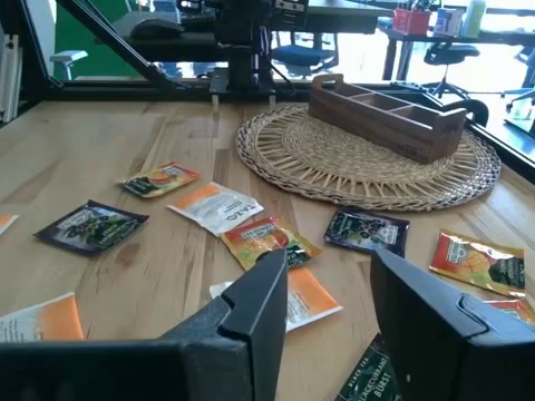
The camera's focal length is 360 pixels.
Input: how far left or right do the fingers have to go to be in line with the wooden box near x=419, y=131
Tell me briefly.
Output: 5.7 inches to the right.
Input: How far in front of the tool tip does the wooden box near x=419, y=131 sit along the approach axis, ignoring sideways offset? Tell me briefly.
Output: About 15.1 inches, forward only.
